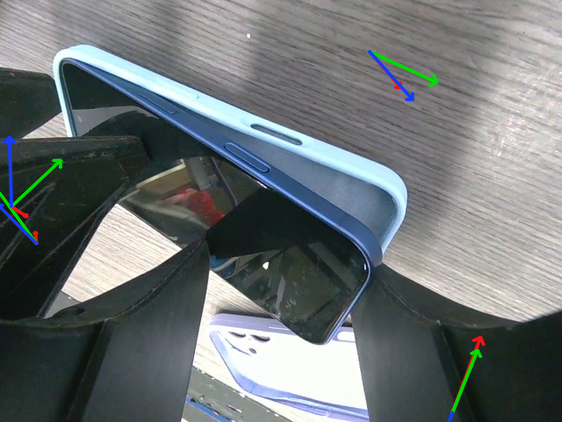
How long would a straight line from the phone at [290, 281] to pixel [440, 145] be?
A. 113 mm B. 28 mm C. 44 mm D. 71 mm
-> D
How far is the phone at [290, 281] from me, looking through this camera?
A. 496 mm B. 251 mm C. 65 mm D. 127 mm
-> D
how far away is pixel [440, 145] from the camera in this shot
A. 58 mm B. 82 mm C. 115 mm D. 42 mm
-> C
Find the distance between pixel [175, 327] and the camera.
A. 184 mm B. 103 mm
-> B
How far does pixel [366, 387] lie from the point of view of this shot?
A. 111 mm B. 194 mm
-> A
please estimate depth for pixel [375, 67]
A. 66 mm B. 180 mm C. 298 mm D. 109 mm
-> D
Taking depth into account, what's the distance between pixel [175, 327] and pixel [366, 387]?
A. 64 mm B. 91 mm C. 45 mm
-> A
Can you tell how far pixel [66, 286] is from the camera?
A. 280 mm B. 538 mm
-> A
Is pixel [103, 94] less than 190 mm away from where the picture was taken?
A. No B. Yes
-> B
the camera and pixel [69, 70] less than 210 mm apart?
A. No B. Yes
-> B
